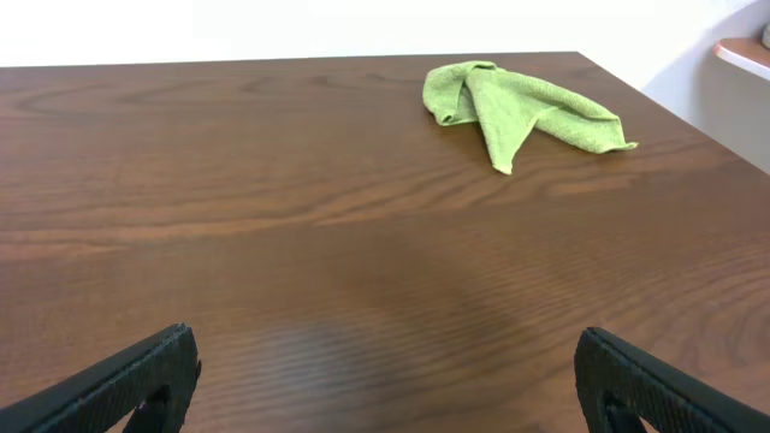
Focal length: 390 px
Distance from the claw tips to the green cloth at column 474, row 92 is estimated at 15 inches.
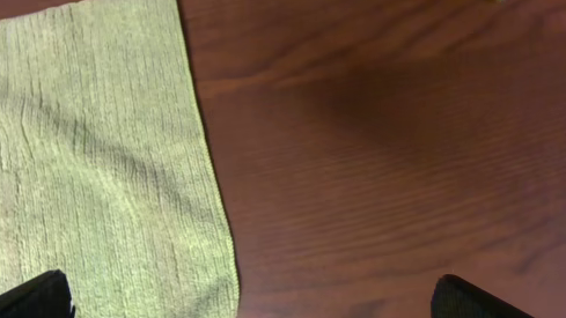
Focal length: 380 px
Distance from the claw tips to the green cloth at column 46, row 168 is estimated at 11 inches.
